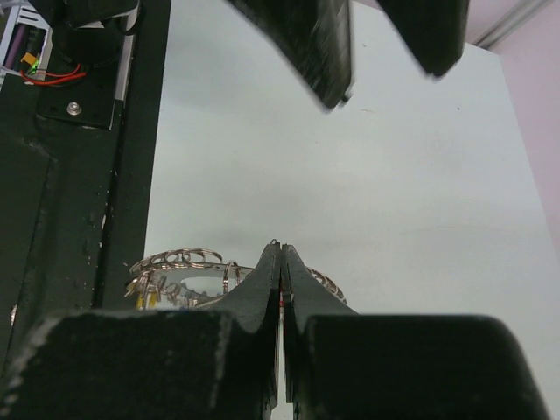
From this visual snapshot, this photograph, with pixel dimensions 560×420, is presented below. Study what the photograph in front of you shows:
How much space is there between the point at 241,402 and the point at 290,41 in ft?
0.331

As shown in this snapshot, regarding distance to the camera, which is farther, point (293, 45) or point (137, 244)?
point (137, 244)

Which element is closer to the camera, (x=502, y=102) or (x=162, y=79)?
(x=162, y=79)

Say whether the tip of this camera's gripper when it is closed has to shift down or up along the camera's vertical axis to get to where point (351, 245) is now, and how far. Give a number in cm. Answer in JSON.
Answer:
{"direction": "down", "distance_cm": 2.9}

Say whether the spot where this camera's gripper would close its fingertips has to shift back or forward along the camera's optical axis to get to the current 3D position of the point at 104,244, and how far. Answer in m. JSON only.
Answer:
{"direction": "forward", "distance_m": 0.203}

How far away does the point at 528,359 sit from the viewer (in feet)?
1.719

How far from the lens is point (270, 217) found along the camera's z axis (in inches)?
17.05

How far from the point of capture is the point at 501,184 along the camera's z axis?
2.061 feet

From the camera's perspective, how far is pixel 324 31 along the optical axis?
9.7cm

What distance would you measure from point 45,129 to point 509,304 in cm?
68.4

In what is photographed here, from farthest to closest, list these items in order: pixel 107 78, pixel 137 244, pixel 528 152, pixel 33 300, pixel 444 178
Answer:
pixel 528 152, pixel 444 178, pixel 107 78, pixel 137 244, pixel 33 300

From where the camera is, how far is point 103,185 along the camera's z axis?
364 millimetres

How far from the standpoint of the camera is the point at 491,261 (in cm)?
55.8

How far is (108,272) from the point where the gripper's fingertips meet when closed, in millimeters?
267

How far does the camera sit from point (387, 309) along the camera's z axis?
0.454m

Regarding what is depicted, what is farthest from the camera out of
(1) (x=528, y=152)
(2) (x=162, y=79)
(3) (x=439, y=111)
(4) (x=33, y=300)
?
(1) (x=528, y=152)

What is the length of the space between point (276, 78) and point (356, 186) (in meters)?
0.201

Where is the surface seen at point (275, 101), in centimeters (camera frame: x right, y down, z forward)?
(-1.3, -15.9, 49.5)

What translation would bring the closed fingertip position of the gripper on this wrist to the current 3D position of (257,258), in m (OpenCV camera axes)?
(-0.030, 0.039, 0.259)

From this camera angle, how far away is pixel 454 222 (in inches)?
21.80

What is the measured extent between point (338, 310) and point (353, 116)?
1.662ft

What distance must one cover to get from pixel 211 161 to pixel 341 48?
0.345m

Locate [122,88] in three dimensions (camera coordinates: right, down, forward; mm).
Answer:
(-193, -147, 406)

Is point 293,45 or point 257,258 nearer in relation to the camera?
point 293,45

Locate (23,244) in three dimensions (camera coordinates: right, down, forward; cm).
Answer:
(-24.6, 3.1, 32.0)

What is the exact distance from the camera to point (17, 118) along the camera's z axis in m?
0.352

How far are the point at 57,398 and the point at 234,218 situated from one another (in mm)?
386
